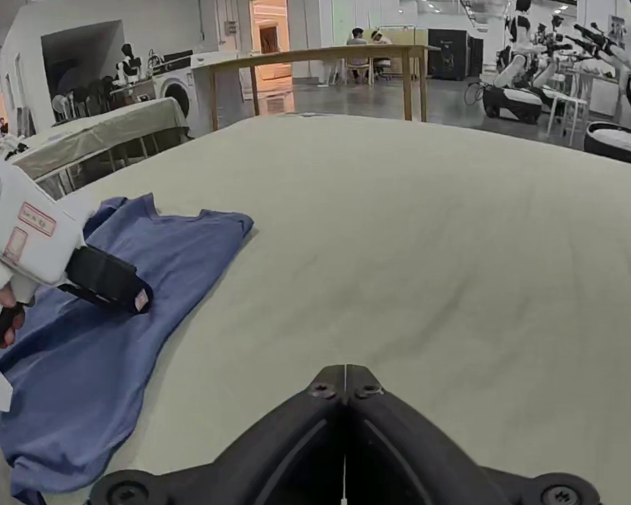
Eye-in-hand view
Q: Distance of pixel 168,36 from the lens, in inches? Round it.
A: The depth is 218 inches.
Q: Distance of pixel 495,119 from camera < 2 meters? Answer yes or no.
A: no
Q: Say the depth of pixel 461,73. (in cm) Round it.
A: 597 centimeters.
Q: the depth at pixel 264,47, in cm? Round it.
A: Estimated at 658 centimeters.
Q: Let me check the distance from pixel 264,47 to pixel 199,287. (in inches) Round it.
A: I'd say 320 inches.
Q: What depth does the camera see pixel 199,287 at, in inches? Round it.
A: About 13 inches from the camera.
